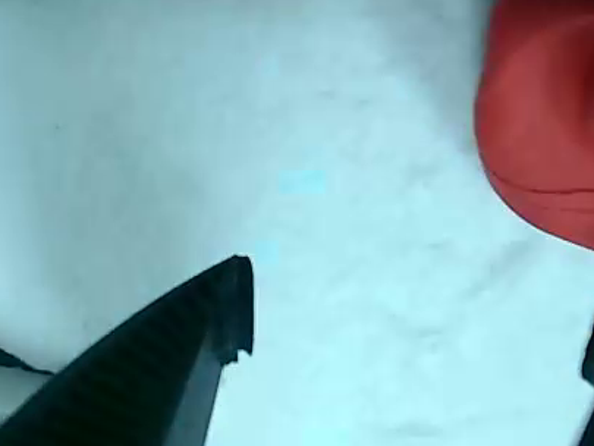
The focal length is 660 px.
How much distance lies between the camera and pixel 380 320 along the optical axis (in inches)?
8.60

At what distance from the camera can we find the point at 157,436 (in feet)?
0.293

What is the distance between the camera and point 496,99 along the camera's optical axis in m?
0.166

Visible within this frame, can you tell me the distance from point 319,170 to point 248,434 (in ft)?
0.383

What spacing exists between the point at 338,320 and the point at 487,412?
0.221ft

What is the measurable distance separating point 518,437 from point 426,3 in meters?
0.163

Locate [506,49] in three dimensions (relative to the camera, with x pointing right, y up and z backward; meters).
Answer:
(0.051, 0.042, -0.159)

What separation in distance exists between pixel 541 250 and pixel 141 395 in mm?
142

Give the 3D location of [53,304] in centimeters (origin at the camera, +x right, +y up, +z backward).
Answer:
(-8.1, -2.7, -22.2)

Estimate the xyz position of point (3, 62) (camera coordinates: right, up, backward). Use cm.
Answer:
(-7.9, 4.3, -17.7)

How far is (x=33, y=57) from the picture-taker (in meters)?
0.176

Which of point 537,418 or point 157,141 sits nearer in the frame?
point 157,141

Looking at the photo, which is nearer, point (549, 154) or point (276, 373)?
point (549, 154)

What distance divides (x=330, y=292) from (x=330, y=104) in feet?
0.211

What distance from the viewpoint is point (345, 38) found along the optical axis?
16.9cm

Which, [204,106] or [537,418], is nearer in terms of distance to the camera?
[204,106]

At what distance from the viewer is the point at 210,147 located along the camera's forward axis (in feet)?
0.614

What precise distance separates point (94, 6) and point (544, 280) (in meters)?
0.153

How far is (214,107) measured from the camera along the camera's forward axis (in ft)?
0.592

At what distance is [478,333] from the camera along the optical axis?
21.9cm

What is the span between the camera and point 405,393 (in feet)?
0.776
